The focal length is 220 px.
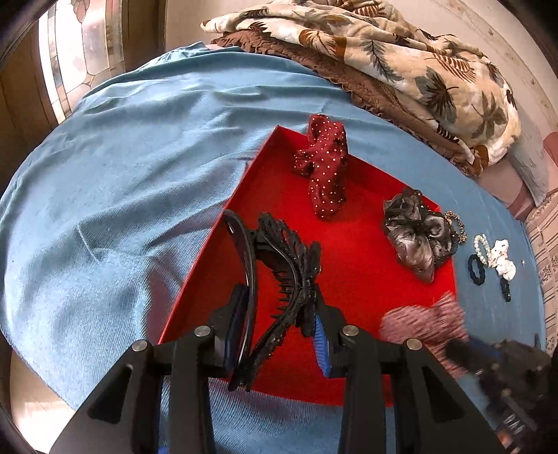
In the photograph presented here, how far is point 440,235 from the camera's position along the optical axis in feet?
0.584

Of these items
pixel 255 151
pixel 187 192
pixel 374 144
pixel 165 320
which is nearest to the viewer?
pixel 165 320

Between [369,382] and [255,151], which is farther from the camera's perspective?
[255,151]

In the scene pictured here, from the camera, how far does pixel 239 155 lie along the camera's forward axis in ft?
0.738

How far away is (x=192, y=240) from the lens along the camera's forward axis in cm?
16.4

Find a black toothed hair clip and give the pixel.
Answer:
(279,279)

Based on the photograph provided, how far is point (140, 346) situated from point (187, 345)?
0.81 inches

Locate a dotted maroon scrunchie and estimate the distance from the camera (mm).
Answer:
[324, 167], 184 mm

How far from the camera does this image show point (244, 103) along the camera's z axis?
292 millimetres

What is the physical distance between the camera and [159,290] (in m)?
0.131

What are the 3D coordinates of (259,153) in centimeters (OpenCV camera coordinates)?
(-1.6, -7.4, 18.6)

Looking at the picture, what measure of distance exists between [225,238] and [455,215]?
371 mm

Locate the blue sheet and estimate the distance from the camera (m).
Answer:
(122, 174), 0.184 m

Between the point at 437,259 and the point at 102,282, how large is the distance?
0.315 m

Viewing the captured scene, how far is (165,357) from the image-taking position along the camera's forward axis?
0.065m

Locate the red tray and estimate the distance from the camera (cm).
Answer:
[354,279], 17.8 cm

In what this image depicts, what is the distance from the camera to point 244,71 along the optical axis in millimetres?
374

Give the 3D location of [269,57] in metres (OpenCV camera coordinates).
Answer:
(-0.019, -0.414, 0.378)

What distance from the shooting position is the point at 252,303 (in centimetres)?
9.7

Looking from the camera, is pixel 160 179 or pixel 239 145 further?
pixel 239 145

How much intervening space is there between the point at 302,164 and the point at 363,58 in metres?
0.371
